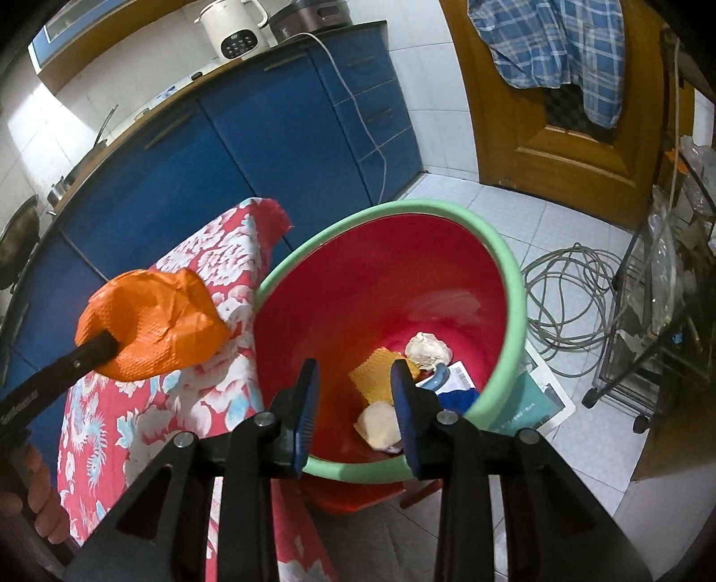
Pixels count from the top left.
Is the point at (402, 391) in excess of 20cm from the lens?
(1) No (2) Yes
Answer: 1
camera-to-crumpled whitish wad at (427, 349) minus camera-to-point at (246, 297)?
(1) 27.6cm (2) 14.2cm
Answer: 2
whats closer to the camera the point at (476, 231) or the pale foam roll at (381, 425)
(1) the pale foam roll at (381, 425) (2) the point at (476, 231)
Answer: 2
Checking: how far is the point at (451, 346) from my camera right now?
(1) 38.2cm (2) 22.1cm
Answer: 1
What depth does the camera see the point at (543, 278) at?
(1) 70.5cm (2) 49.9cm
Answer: 1
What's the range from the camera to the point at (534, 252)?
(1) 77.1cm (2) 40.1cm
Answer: 1
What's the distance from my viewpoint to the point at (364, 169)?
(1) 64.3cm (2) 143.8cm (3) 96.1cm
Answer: 3
